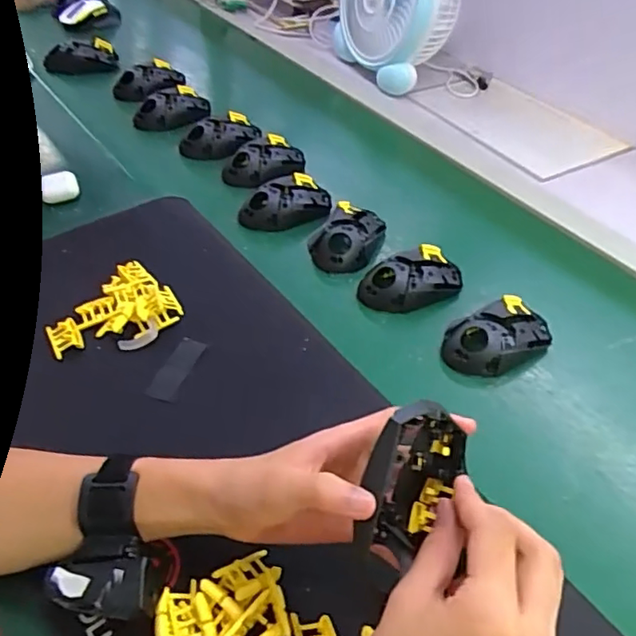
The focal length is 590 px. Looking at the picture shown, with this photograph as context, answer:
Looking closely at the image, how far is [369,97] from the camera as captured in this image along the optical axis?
97.5 cm

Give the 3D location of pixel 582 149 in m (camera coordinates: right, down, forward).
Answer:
(0.401, -0.257, 0.896)

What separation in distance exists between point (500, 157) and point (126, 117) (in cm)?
55.5

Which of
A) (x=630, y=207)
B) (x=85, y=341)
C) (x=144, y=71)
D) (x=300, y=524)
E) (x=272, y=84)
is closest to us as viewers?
(x=300, y=524)

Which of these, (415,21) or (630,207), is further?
(415,21)

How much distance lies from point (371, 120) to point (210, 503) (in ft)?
2.338

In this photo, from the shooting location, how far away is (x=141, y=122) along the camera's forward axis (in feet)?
2.732

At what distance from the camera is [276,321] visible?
22.21 inches

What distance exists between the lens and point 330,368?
540 millimetres

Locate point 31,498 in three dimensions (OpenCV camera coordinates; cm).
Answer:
(-18.6, 11.7, 38.4)

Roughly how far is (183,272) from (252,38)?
70.1cm

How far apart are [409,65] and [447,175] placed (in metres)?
0.254

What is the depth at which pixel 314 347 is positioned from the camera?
0.553 meters

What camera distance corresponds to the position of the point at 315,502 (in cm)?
31.7

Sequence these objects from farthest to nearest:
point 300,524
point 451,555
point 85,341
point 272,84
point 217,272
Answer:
1. point 272,84
2. point 217,272
3. point 85,341
4. point 300,524
5. point 451,555

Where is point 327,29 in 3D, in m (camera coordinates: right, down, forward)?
(0.018, -0.532, 1.086)

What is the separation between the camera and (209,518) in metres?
0.371

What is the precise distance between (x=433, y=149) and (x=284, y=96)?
0.286 m

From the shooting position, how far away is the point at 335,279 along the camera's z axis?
2.120ft

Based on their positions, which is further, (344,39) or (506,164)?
(344,39)

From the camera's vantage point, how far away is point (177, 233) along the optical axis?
0.660 m

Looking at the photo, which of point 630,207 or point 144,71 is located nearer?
point 630,207

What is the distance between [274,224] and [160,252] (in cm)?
13.9
